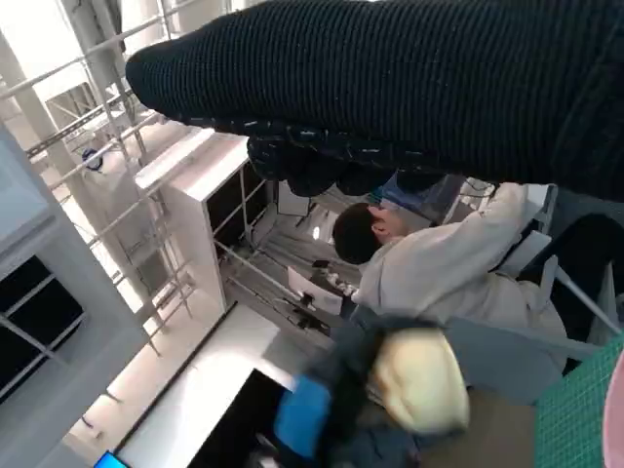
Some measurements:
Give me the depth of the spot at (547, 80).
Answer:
2.6in
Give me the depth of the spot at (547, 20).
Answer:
2.5in
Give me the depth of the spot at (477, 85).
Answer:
2.7in
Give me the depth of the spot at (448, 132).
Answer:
2.9in
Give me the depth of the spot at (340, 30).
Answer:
3.0in
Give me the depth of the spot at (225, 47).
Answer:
3.2in
